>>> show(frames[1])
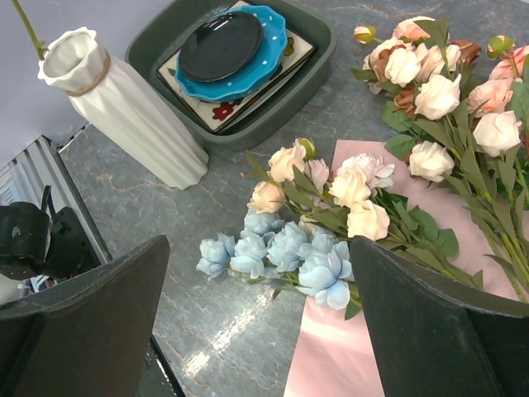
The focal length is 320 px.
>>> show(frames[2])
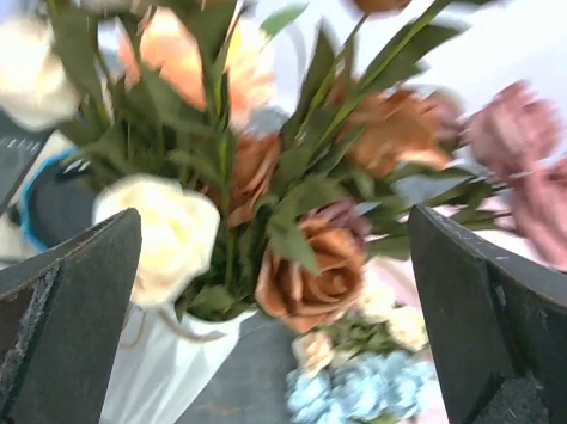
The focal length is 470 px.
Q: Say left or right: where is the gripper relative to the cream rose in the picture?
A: right
